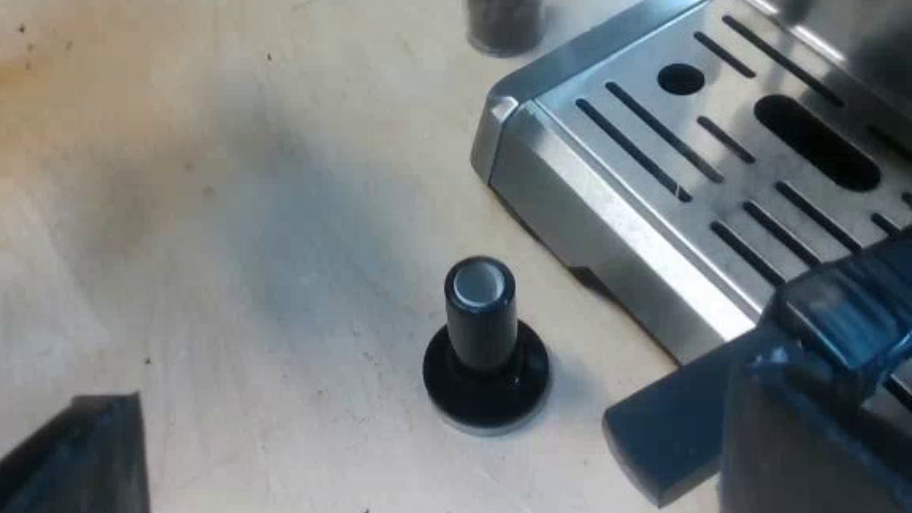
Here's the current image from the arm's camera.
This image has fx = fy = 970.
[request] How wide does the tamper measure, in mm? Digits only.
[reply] 46
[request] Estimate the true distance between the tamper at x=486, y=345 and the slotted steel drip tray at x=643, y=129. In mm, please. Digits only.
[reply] 111
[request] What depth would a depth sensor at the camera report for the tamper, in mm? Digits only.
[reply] 347
